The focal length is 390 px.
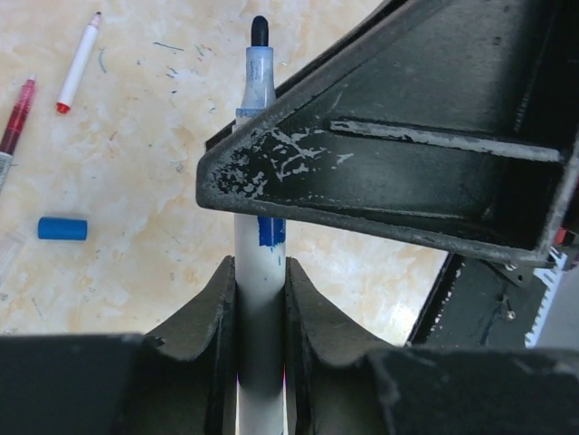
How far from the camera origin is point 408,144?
0.090m

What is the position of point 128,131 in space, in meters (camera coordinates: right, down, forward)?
(-0.126, -0.067, 0.298)

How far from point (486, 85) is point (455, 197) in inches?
0.99

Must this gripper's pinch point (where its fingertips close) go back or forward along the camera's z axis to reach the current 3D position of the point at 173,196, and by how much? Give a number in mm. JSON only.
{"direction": "forward", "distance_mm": 158}

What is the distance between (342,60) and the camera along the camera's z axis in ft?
0.274

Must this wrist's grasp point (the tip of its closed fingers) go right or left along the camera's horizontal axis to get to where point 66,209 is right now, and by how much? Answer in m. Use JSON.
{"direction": "left", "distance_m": 0.153}

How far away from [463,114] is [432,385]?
7.1 cm

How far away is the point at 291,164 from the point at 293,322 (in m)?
0.040

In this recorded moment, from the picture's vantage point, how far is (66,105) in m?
0.273

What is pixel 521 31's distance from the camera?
8.4cm

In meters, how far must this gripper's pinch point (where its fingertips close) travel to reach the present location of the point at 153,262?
0.176

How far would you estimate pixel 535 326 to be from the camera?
441 millimetres

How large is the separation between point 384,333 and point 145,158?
265 mm

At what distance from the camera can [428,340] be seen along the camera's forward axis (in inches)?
15.31

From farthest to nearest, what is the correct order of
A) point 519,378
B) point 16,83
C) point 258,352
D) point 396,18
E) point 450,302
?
1. point 450,302
2. point 16,83
3. point 258,352
4. point 396,18
5. point 519,378

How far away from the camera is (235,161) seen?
0.294 ft

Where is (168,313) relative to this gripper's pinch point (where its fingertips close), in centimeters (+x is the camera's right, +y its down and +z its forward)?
(-8.3, 5.5, 14.8)

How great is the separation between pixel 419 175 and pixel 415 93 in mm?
18

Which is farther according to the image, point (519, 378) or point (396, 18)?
point (396, 18)

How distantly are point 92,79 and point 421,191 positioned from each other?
286 mm

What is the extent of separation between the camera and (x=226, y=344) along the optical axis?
0.101 metres

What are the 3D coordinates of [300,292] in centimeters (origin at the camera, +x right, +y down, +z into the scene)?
(0.3, 2.1, 11.2)

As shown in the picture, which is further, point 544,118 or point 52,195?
point 52,195

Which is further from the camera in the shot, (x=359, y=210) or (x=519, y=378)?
(x=359, y=210)

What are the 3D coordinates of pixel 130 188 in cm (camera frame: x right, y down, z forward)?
(-12.3, -2.2, 29.4)

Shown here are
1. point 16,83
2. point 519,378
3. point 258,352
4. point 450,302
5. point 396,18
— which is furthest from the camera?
point 450,302

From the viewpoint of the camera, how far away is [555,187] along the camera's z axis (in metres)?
0.082
